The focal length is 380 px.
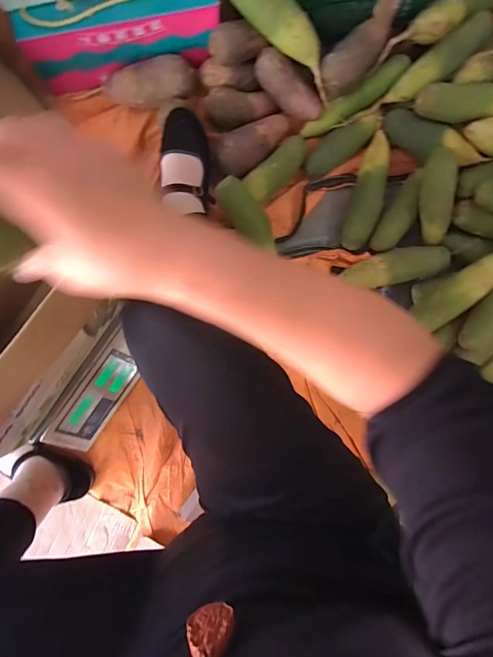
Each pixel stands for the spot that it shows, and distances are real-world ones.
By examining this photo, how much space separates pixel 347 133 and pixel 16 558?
2.882 feet

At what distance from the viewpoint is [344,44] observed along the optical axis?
2.079 feet

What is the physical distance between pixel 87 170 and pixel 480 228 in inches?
28.44

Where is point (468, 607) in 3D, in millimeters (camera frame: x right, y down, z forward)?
(95, 120, 171)

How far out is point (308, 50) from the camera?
62.9 cm

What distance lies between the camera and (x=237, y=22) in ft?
2.062

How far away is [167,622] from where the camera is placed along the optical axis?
320 millimetres

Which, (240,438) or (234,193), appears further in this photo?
(234,193)

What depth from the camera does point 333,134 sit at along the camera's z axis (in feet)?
2.362

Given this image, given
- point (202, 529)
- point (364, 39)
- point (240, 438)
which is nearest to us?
point (240, 438)

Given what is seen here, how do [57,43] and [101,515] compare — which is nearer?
[57,43]

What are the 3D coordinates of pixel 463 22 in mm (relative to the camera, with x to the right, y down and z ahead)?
(368, -522, 665)

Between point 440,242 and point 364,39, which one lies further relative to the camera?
point 440,242

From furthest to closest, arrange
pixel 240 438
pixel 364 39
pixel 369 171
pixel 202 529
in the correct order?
1. pixel 369 171
2. pixel 364 39
3. pixel 202 529
4. pixel 240 438

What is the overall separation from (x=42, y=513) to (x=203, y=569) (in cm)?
38.6

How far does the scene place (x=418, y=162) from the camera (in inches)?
28.76

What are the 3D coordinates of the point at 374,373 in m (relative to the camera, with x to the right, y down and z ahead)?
(0.078, 0.027, 0.238)

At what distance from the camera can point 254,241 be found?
67.6 cm

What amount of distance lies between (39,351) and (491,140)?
0.760 m

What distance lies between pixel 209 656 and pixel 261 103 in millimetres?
787

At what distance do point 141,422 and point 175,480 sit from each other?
0.420 ft

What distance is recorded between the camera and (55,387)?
1.878 ft

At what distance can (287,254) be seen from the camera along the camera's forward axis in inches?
28.78
